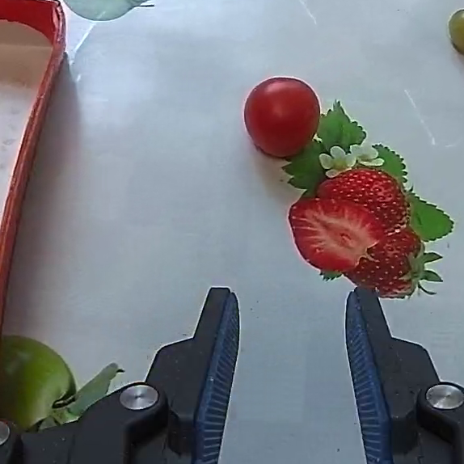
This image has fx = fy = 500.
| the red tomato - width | 32 millimeters |
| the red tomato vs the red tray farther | The red tomato |
